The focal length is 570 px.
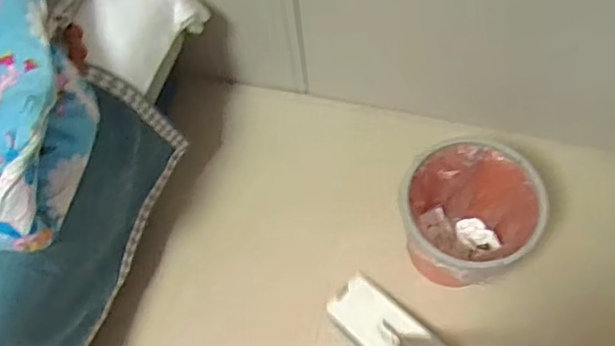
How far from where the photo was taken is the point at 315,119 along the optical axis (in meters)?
1.27

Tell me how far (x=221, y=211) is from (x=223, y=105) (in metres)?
0.27

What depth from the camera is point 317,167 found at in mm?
1283

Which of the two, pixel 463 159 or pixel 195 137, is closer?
pixel 463 159

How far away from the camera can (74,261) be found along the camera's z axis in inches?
38.14

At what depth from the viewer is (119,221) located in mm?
1082

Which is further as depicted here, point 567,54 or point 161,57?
point 567,54

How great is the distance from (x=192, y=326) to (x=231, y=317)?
84mm

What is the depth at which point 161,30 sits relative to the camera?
1057 millimetres

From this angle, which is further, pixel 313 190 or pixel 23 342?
pixel 313 190

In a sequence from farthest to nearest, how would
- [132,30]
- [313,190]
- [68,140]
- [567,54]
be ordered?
[567,54]
[313,190]
[132,30]
[68,140]

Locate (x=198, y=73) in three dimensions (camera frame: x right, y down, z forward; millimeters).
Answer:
(-257, -234, 1337)

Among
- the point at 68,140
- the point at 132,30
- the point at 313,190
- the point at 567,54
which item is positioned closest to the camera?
the point at 68,140

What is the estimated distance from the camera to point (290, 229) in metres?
1.26

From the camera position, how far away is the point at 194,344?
3.936 feet

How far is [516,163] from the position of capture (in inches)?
40.88

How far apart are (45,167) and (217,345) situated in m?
0.57

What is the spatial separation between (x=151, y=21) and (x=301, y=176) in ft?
1.49

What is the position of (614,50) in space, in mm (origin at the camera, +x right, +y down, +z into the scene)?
(738, -294, 1362)

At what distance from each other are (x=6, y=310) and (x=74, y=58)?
1.360 ft

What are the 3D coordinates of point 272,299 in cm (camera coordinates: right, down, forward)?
(-7.8, 27.8, 124.7)

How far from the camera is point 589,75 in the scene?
1.44m

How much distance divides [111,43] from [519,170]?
2.526 ft
